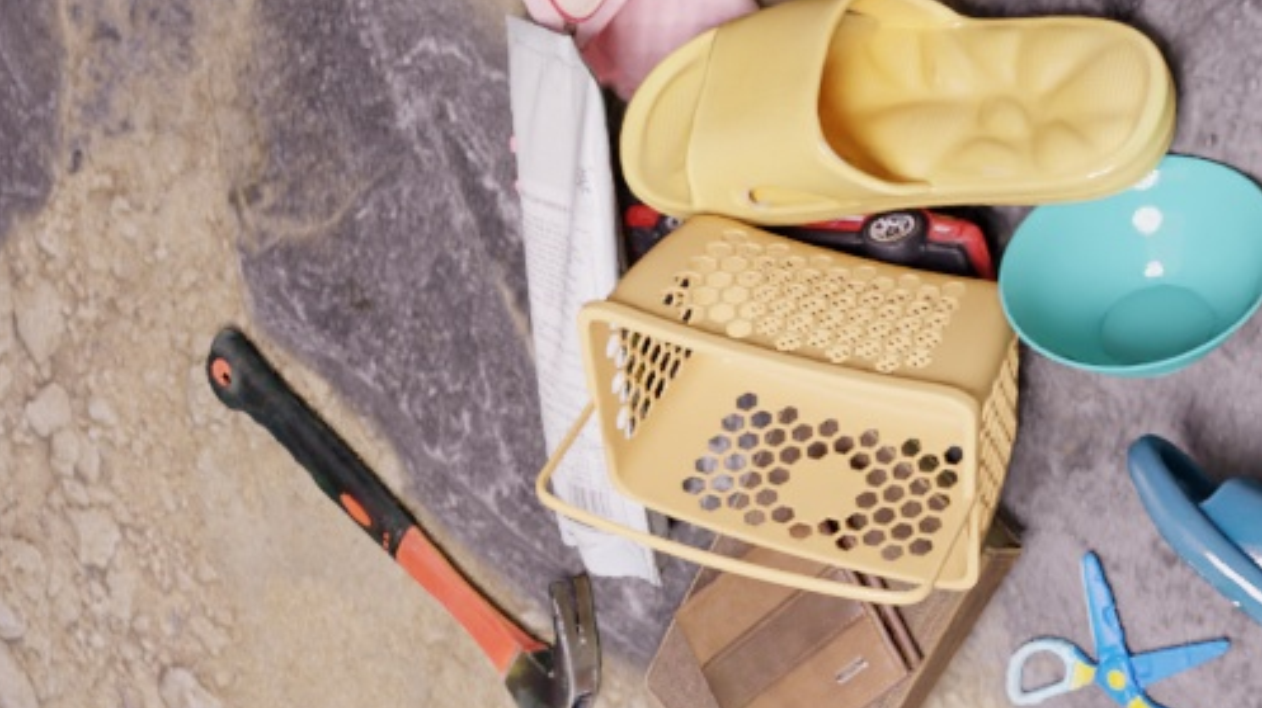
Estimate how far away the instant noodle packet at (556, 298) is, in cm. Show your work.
Edge pixels: (548, 28), (606, 578)
True span ≈ 27.8 cm
Span in pixels = √((606 − 548)² + (578 − 28)²) = 553 px
Focal length ≈ 2330 px
Distance = focal length × true span ÷ span in pixels = 2330 × 27.8 ÷ 553 = 117.1 cm
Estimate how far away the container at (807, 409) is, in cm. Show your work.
Edge pixels: (580, 340), (1014, 446)
True span ≈ 19.7 cm
Span in pixels = √((1014 − 580)² + (446 − 340)²) = 447 px
Distance = focal length × true span ÷ span in pixels = 2330 × 19.7 ÷ 447 = 102.7 cm
